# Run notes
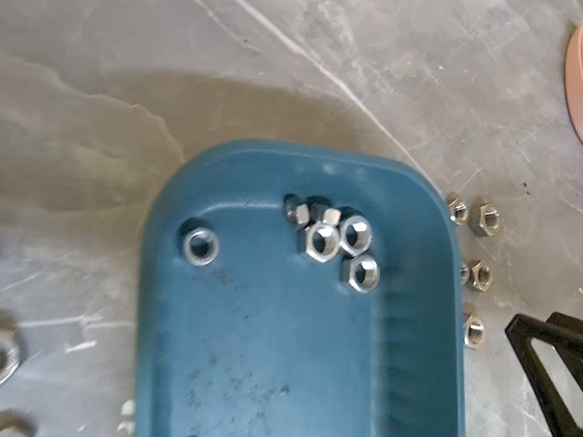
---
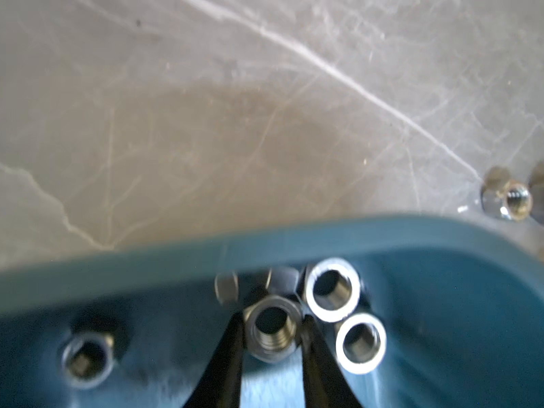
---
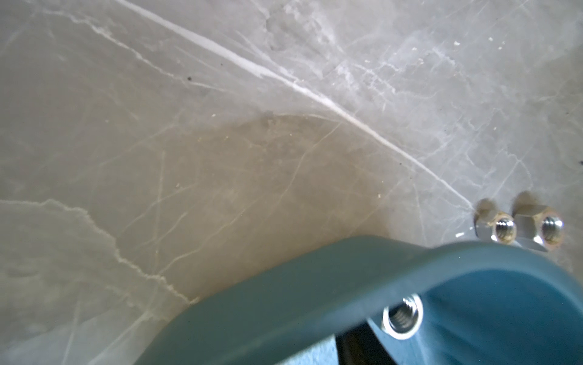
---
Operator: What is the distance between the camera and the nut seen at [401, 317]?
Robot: 10 cm
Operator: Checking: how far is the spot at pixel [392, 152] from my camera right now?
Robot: 12 cm
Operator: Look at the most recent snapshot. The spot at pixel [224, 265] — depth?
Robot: 10 cm
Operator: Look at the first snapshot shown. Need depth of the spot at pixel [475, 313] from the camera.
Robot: 29 cm
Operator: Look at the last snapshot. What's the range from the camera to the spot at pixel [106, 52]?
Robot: 9 cm
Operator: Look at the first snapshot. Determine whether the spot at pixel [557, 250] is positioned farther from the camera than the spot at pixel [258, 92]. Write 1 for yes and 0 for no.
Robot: 1
